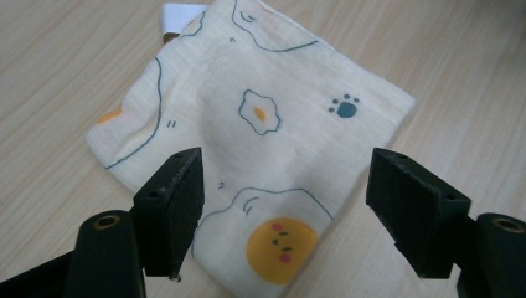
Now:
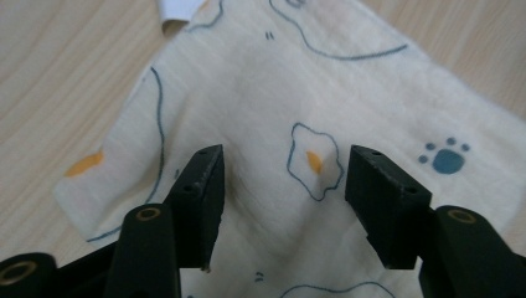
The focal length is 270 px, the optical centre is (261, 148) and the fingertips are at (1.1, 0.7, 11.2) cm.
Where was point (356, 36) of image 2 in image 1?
[286, 37]
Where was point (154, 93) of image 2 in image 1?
[156, 71]
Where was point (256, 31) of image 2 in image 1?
[223, 37]
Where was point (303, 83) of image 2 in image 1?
[253, 67]
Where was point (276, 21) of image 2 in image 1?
[236, 31]
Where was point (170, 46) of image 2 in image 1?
[168, 48]
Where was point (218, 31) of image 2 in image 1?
[199, 37]
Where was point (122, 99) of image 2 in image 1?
[138, 75]
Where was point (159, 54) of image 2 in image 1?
[160, 49]
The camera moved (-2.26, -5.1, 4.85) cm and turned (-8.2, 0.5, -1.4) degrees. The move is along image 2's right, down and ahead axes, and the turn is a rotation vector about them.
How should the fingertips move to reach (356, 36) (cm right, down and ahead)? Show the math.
Match in image 1: (286, 37)
Lens distortion: small
Without the rotation = (286, 37) rotated by (8.2, -0.5, 1.4) degrees = (289, -11)
Parallax in x = 289 - 356 = -67 px
Pixels from centre = 289 - 261 = 28 px
Depth = (focal length * move right - pixels from centre * move ahead) / parallax = (270 * (-2.26) - 28 * 4.85) / (-67) = (-610.2 - 135.8) / (-67) = -746 / (-67) = 11.1 cm
Right of the camera = (x - centre x) * depth / focal length = (356 - 261) * 11.1 / 270 = 3.9 cm
Down from the camera = (y - centre y) * depth / focal length = (36 - 148) * 11.1 / 270 = -4.6 cm
Offset = (right, down, depth) - fingertips = (3.9, -4.6, 11.1) - (1.1, 0.7, 11.2) = (2.8, -5.3, -0.1) cm
Between the fingers? no
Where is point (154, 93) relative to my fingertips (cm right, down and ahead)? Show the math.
Match in image 1: (156, 71)
Lens distortion: small
Without the rotation = (156, 71) rotated by (8.2, -0.5, 1.4) degrees = (150, 24)
Parallax in y = 24 - 93 = -69 px
Pixels from centre = 24 - 148 = -124 px
Depth = (focal length * move down - pixels from centre * move ahead) / parallax = (270 * (-5.1) - (-124) * 4.85) / (-69) = (-1377 - (-601.4)) / (-69) = -775.6 / (-69) = 11.2 cm
Right of the camera = (x - centre x) * depth / focal length = (154 - 261) * 11.2 / 270 = -4.4 cm
Down from the camera = (y - centre y) * depth / focal length = (93 - 148) * 11.2 / 270 = -2.3 cm
Offset = (right, down, depth) - fingertips = (-4.4, -2.3, 11.2) - (1.1, 0.7, 11.2) = (-5.5, -3.0, 0.0) cm
Between the fingers? no
